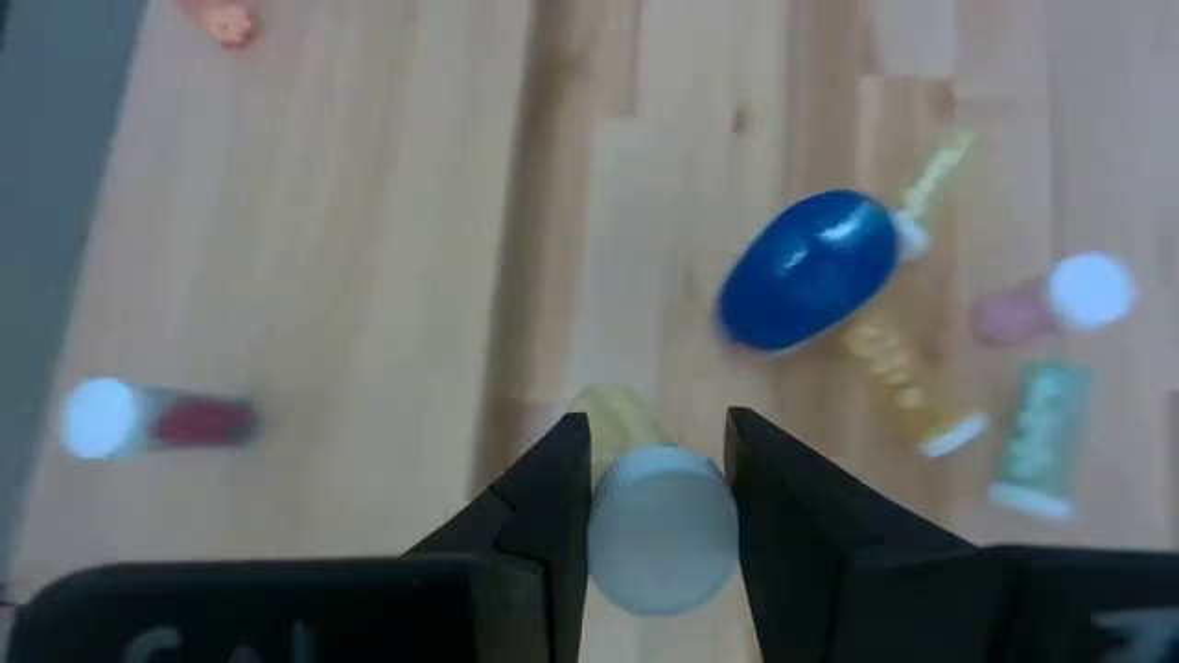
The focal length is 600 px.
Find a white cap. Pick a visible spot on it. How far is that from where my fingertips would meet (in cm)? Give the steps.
Where the fingertips would meet: pixel (651, 441), depth ≈ 11.0 cm
White cap: pixel (665, 507), depth ≈ 9.3 cm
Ahead = object depth − fingertip depth = 9.3 − 11.0 = -1.7 cm
Right of the fingertips ≈ 0.1 cm
Down from the fingertips ≈ 0.7 cm
Distance = √(ahead² + right² + down²) = √((-1.7)² + 0.1² + 0.7²) = 1.8 cm
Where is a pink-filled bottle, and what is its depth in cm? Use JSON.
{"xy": [1078, 297], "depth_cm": 21.0}
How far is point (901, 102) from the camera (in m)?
0.29
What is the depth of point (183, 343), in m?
0.26
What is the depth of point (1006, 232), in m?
0.28
